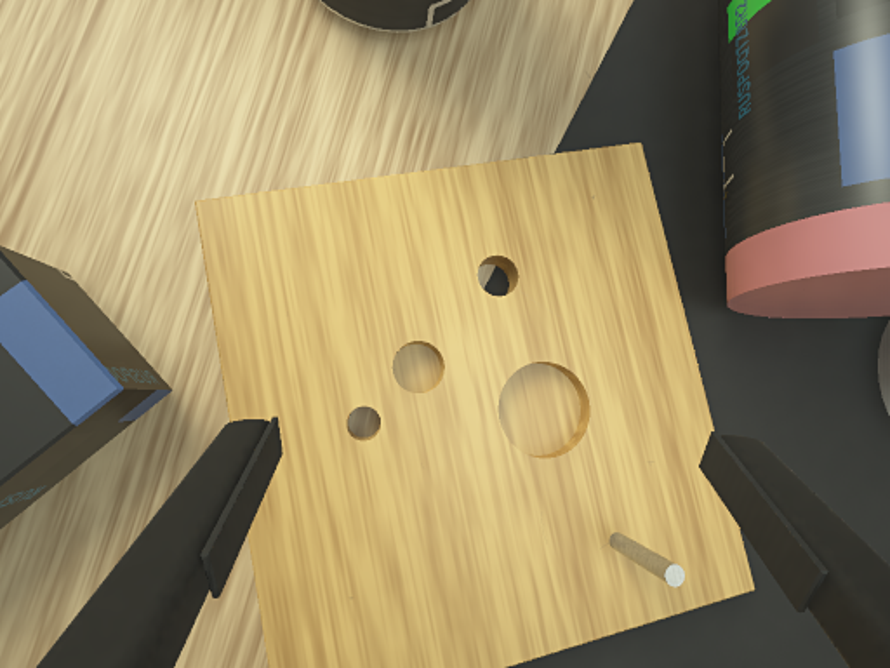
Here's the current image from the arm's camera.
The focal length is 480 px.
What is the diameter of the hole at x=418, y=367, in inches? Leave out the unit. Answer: 0.6
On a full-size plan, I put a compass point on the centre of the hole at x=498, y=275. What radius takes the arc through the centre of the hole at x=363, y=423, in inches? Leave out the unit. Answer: 2.3
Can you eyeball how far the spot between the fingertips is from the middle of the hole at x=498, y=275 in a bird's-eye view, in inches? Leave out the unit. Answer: 1.8
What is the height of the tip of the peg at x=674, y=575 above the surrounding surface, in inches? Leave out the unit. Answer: 1.1
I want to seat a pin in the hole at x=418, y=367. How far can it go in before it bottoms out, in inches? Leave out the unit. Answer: 0.4
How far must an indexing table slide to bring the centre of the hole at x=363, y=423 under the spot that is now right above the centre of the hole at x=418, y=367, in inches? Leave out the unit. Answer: 0.9
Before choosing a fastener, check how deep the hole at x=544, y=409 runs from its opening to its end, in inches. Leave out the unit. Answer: 0.3
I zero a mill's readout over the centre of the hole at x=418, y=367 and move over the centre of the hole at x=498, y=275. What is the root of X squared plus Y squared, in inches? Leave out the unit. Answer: 1.4
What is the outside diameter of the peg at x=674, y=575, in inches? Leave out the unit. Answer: 0.2
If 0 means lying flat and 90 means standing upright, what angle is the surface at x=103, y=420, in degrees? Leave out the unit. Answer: 90
